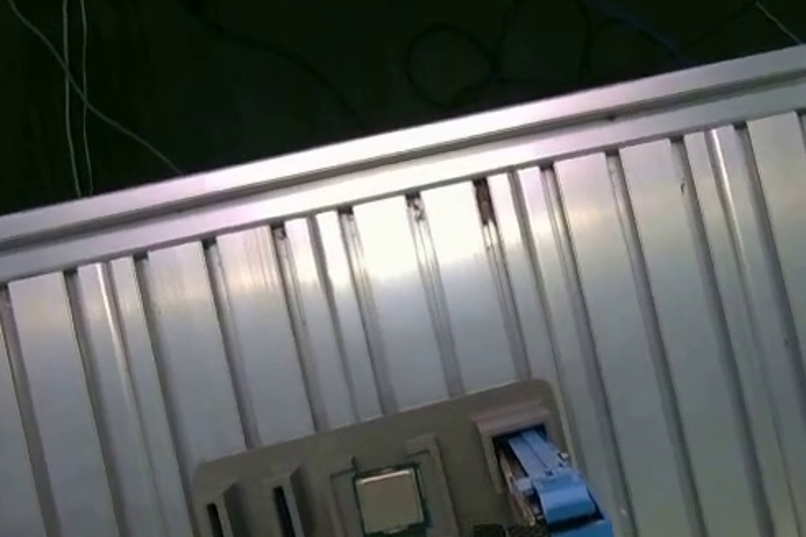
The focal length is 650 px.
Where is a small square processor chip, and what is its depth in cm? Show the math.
Pixel: (384, 500)
Edges: (384, 470), (396, 533)
Size in pixels = sqrt((396 - 384)^2 + (533 - 470)^2) = 64 px
True size: about 3.5 cm
Depth = focal length * true size / size in pixels = 650 * 3.5 / 64 = 35.5 cm
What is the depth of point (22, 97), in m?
1.184
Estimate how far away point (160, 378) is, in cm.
37.3
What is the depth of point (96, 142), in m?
1.184
